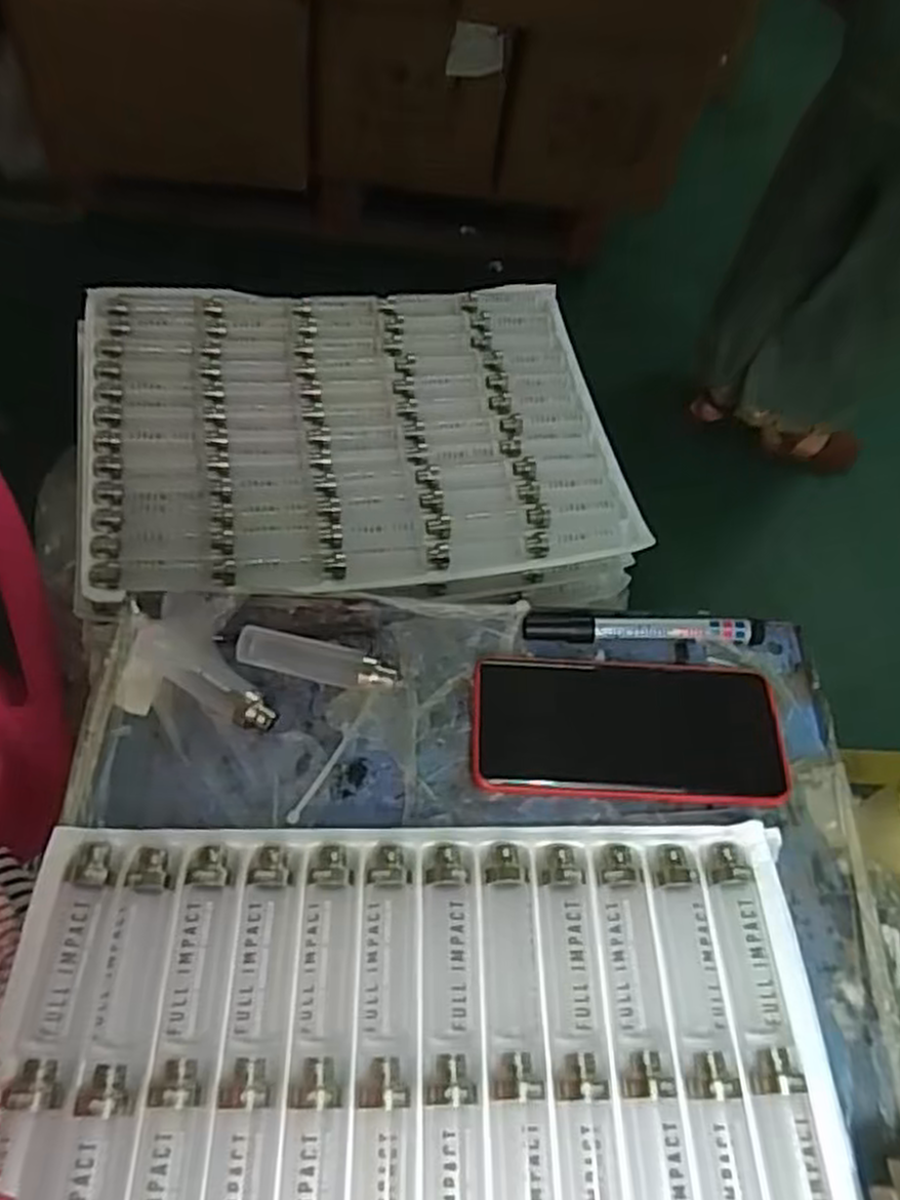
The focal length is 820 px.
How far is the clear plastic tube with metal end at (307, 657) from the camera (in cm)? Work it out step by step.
Edges: (236, 641), (397, 681)
Actual size across the view ≈ 8.9 cm
Size in the image = √((397 - 236)² + (681 - 641)²) = 166 px
Distance from the camera = focal length · actual size / size in the image = 820 · 8.9 / 166 = 44.0 cm
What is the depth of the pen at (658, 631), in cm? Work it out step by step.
Edges: (522, 626), (764, 631)
Actual size across the view ≈ 13.6 cm
Size in the image = √((764 - 522)² + (631 - 626)²) = 242 px
Distance from the camera = focal length · actual size / size in the image = 820 · 13.6 / 242 = 46.1 cm
